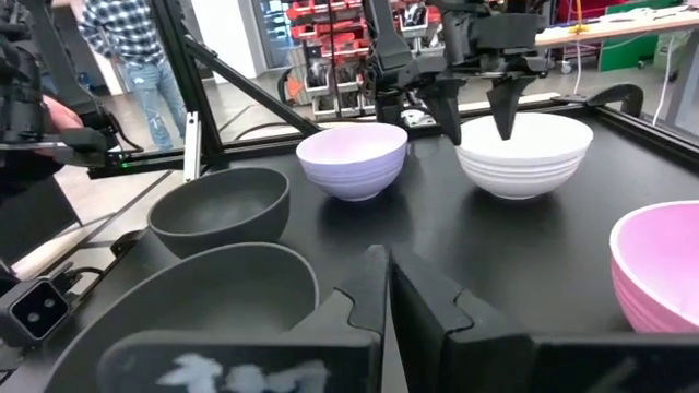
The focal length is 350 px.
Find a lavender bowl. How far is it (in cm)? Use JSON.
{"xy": [347, 153], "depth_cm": 53.8}
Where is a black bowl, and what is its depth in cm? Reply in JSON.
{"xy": [226, 209], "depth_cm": 43.9}
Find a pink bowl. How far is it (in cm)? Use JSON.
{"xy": [653, 238], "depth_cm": 25.8}
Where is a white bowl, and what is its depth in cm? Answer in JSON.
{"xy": [520, 167], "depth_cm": 37.2}
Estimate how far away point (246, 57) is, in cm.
457.7
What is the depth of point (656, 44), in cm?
326.7
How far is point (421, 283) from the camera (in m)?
0.077
